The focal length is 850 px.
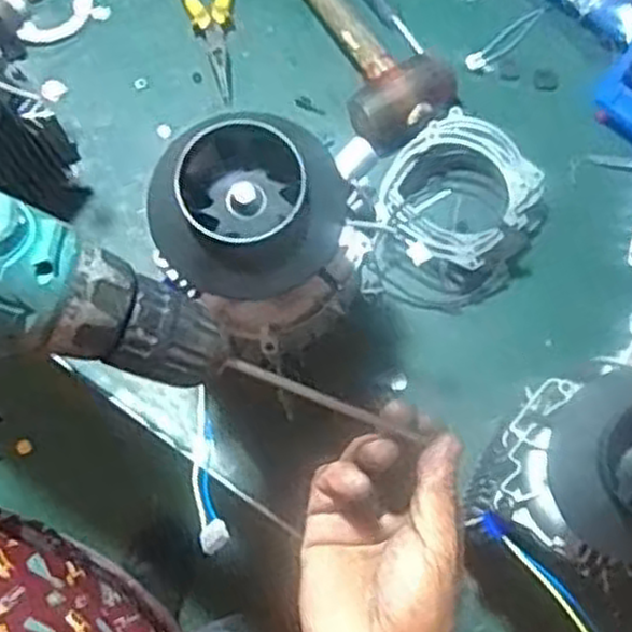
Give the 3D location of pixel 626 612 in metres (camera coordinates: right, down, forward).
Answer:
(0.279, 0.266, 0.725)

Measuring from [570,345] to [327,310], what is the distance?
0.31 meters

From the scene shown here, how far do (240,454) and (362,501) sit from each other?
33.5 cm

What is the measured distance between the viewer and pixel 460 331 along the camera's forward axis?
0.80 meters

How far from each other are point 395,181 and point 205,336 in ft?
1.48

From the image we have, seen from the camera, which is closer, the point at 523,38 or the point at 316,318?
the point at 316,318

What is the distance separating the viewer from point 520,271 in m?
0.81

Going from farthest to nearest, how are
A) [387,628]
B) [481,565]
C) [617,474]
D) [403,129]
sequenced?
[403,129] > [481,565] > [617,474] > [387,628]

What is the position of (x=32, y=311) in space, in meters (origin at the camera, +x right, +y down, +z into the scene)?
(-0.104, -0.001, 0.332)

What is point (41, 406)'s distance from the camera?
4.792 ft

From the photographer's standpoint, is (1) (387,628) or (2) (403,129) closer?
(1) (387,628)

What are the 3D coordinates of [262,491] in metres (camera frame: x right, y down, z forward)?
(-0.048, 0.160, 0.771)

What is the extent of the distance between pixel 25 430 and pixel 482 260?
969 millimetres

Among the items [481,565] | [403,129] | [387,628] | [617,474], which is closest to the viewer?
[387,628]

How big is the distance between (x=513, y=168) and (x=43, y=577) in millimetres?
559

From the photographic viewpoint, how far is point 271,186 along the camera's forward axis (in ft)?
1.62

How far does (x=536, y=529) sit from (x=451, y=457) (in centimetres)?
13.5

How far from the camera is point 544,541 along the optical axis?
53.1 centimetres

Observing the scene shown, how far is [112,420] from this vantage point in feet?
4.82

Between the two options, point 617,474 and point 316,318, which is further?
point 316,318

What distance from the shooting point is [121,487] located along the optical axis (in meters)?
1.47

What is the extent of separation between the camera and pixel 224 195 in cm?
49.4

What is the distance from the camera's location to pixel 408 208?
0.77 meters
